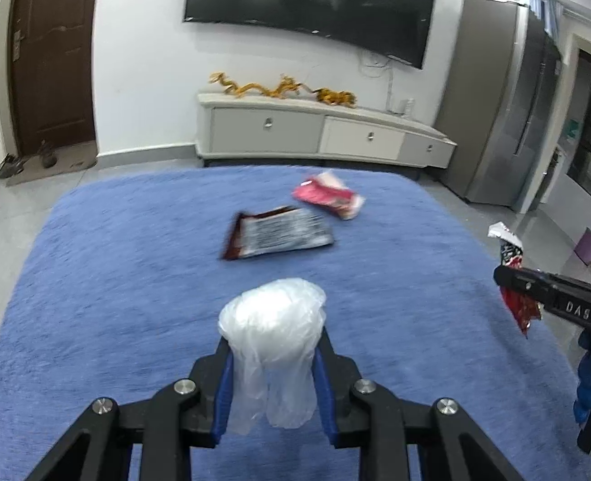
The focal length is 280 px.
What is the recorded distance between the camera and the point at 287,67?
4.585ft

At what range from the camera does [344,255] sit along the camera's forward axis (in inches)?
11.10

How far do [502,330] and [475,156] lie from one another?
2.006 metres

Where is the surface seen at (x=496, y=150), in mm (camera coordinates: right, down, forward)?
(1500, -696, 1595)

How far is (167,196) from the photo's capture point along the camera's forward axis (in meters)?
0.313

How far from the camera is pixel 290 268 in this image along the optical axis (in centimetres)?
25.3

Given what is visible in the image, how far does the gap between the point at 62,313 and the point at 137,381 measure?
3.78 inches

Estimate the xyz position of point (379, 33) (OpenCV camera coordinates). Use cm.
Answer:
(55.6, -131.8, 134.8)

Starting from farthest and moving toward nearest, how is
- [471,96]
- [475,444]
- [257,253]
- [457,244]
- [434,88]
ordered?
[434,88], [471,96], [457,244], [257,253], [475,444]

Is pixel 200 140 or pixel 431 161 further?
pixel 431 161

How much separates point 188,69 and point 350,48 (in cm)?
98.3

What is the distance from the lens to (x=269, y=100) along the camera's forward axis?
4.214 feet

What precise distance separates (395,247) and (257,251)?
0.545 ft

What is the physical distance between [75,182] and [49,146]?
1.925 ft

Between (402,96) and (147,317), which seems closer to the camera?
(147,317)

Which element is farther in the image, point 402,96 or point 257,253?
point 402,96

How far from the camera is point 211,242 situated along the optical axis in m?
0.262

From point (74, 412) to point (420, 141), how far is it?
2070mm

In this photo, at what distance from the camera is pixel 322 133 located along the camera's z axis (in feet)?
4.766

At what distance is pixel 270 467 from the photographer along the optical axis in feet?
0.386

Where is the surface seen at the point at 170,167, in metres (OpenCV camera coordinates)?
(-0.689, -0.415, 1.399)

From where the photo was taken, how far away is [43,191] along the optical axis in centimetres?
108.2

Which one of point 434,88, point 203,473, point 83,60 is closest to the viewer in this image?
point 203,473
